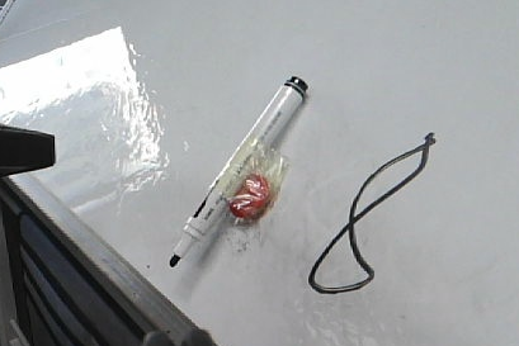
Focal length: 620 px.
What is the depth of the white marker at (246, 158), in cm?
39.1
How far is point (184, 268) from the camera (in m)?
0.40
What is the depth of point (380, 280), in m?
0.30
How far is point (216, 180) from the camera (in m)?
0.39
